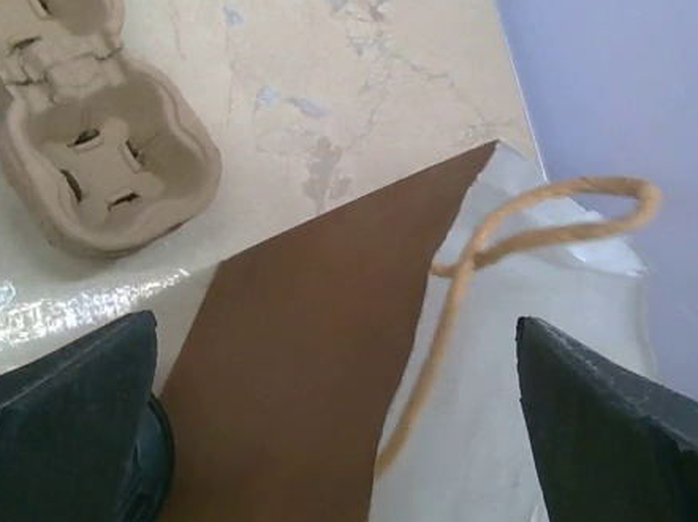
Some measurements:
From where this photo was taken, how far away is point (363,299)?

About 24.5 cm.

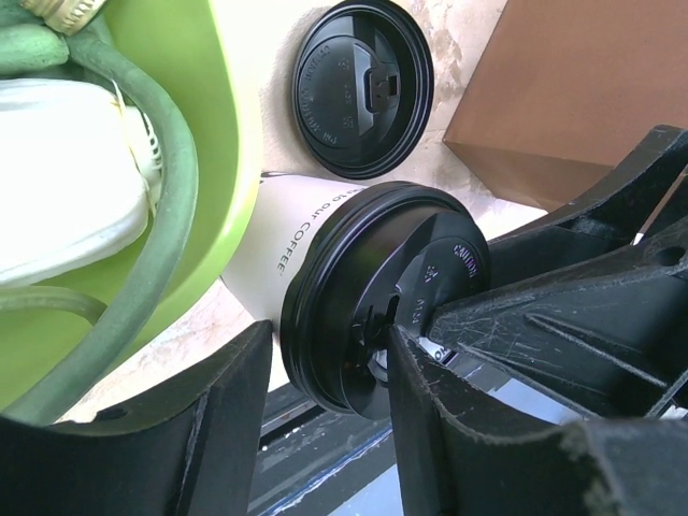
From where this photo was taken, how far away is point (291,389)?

About 29.1 cm.

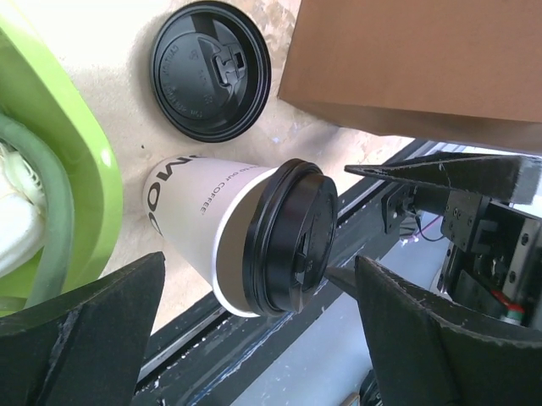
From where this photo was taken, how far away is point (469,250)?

About 20.1 cm.

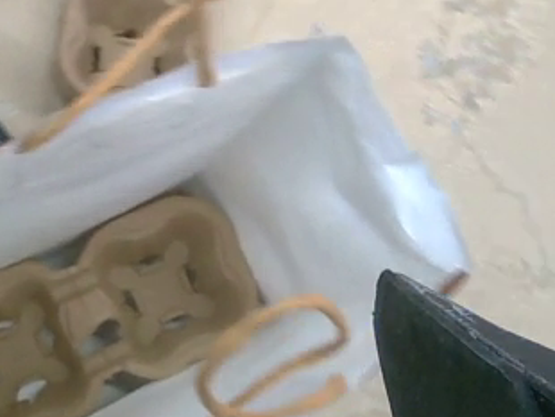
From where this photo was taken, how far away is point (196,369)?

About 43.0 cm.

